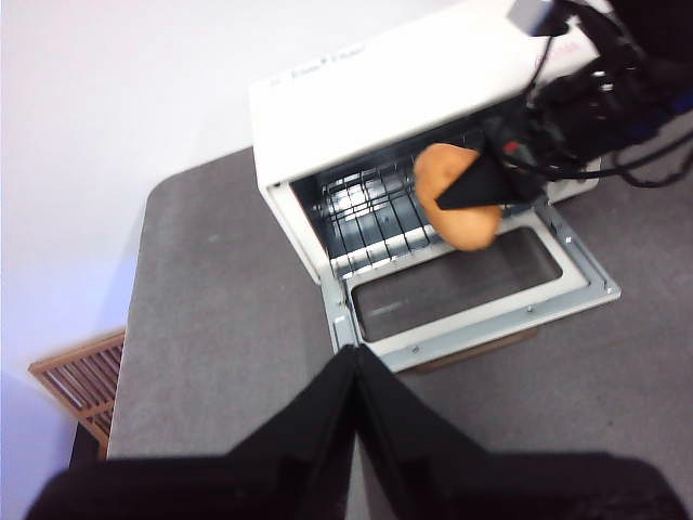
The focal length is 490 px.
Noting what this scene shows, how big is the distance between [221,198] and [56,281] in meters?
0.482

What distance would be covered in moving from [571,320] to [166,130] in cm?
72.5

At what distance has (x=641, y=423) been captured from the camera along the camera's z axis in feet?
1.450

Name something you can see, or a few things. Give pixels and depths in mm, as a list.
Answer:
- potato (468, 225): 479 mm
- slatted wooden rack (81, 379): 1264 mm
- cream-white oven (368, 76): 555 mm

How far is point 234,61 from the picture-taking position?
31.91 inches

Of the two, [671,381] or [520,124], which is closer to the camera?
[520,124]

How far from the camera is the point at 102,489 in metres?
0.053

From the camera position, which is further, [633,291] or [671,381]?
[633,291]

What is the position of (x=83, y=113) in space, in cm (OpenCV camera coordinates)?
(-44.9, -24.5, 82.0)

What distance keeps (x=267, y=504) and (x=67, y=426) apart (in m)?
1.567

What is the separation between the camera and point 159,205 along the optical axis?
0.890 m

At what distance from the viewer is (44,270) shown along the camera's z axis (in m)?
1.027

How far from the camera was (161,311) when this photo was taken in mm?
718

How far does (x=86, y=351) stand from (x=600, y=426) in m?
1.164

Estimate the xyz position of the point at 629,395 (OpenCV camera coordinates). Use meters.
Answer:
(0.255, 0.126, 0.460)

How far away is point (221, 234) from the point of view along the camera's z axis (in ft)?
2.576

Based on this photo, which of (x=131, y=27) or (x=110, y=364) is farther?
(x=110, y=364)

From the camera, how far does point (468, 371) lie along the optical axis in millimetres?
521
